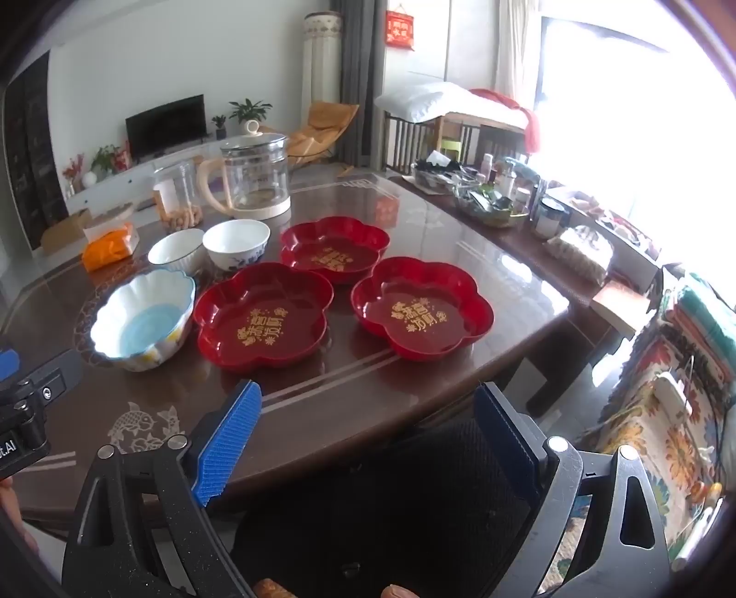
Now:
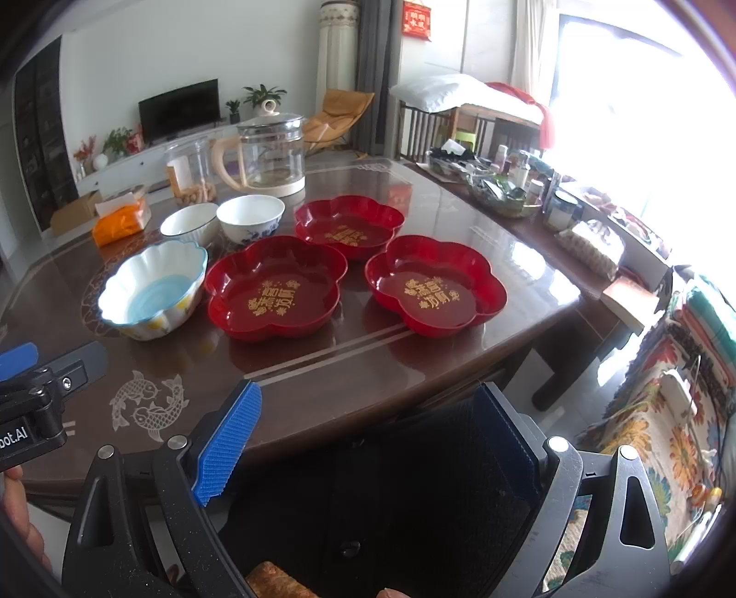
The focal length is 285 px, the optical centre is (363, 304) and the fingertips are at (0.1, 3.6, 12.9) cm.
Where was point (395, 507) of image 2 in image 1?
[390, 528]
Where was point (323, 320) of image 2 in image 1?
[311, 350]
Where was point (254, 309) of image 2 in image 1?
[243, 339]
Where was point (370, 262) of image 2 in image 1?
[356, 288]
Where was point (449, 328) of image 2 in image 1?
[436, 353]
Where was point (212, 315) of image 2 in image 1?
[202, 347]
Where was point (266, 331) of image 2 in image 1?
[255, 363]
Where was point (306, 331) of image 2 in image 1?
[295, 361]
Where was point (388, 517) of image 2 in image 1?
[383, 537]
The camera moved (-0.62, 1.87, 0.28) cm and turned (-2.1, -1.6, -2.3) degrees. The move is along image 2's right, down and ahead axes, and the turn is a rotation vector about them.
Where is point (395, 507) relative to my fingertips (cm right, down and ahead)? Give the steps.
Same point in image 1: (390, 528)
Lens distortion: too large to triangulate
Depth by eye: about 18.6 cm
Right of the camera: about 2.5 cm
Down from the camera: about 16.3 cm
From the fingertips = (right, down, depth) - fingertips = (2.5, 16.3, 18.6) - (0.1, 3.6, 12.9) = (2.4, 12.7, 5.7) cm
Between the fingers? no
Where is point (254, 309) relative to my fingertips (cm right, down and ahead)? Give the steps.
Same point in image 1: (243, 339)
Lens distortion: too large to triangulate
Depth by eye: about 33.1 cm
Right of the camera: about -13.5 cm
Down from the camera: about 0.5 cm
From the fingertips = (right, down, depth) - fingertips = (-13.5, 0.5, 33.1) - (0.1, 3.6, 12.9) = (-13.6, -3.1, 20.2) cm
Between the fingers? no
